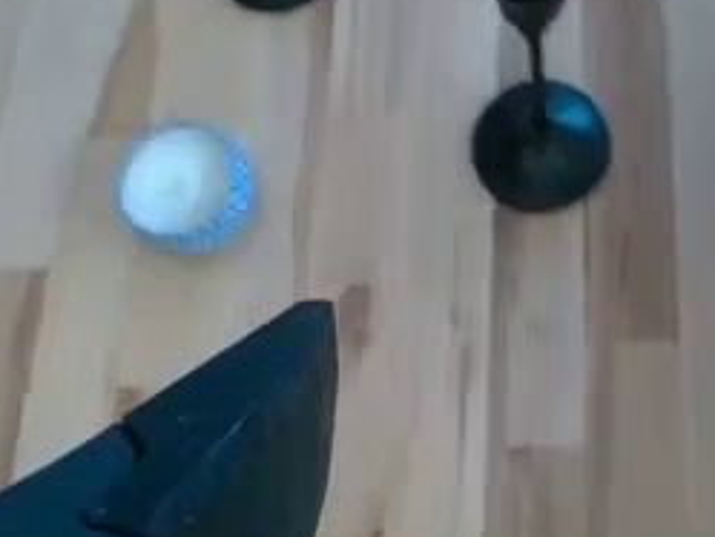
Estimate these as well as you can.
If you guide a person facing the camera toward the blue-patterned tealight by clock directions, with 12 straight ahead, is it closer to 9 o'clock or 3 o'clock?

3 o'clock

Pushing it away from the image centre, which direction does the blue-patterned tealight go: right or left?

left

